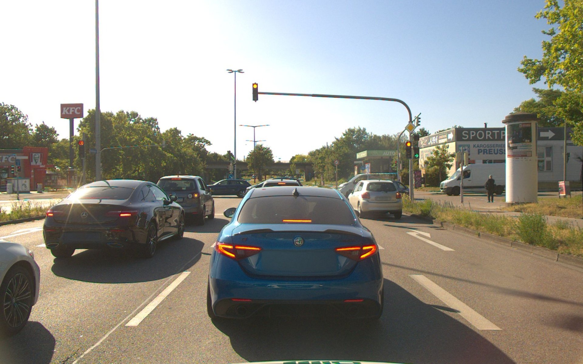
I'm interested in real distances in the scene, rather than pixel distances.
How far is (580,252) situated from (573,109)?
9.74 meters

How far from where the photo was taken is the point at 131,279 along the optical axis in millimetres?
7543

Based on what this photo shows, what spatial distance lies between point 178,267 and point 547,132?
56.9 metres

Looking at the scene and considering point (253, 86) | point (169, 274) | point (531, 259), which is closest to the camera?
point (169, 274)

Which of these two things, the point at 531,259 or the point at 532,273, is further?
the point at 531,259

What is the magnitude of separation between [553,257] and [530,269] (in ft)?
6.24

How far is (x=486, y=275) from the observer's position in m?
8.07

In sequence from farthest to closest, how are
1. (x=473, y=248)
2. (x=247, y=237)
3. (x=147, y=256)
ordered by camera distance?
1. (x=473, y=248)
2. (x=147, y=256)
3. (x=247, y=237)

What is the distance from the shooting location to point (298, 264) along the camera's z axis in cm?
457

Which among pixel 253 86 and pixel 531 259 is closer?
pixel 531 259

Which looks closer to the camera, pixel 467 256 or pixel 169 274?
pixel 169 274

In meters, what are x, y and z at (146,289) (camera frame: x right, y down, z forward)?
(-2.03, 1.43, 6.63)

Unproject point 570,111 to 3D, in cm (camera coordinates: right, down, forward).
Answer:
(980, -232, 1755)

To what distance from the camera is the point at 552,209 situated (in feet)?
60.4

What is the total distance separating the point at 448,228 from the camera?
16.0 meters

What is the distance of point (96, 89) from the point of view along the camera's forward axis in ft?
83.6

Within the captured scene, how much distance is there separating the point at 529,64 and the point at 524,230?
1676 centimetres

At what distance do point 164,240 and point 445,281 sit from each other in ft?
18.7

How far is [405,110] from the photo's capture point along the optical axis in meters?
24.7

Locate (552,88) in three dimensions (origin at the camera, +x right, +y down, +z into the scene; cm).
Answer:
(764, -259, 1461)

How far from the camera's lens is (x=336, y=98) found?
81.4 ft

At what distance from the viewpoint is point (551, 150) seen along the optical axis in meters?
55.9

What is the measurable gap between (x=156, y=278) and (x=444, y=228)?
36.7 ft
